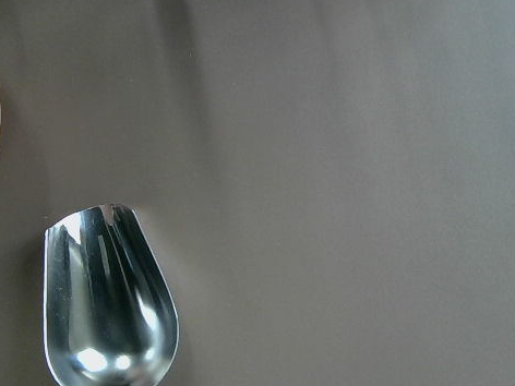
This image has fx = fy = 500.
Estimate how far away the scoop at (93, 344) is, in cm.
36.1
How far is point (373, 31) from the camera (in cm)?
40.2
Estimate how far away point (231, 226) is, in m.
0.400
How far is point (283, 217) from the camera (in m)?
0.399
